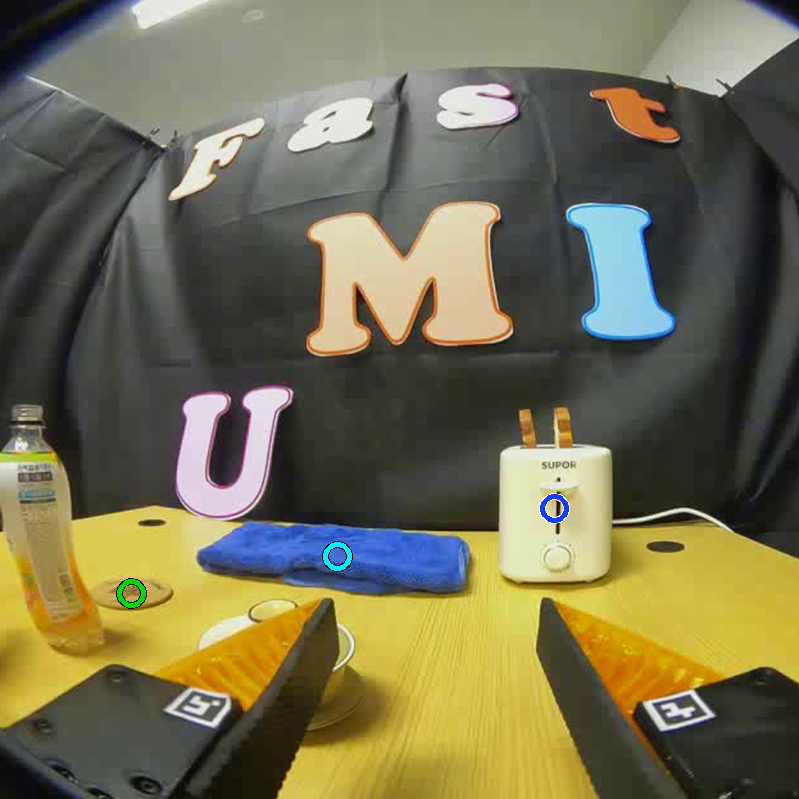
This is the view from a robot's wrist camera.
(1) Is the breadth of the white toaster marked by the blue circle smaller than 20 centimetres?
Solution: yes
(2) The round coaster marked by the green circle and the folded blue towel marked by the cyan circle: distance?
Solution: about 24.8 centimetres
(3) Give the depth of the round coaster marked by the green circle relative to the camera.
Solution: about 30.8 centimetres
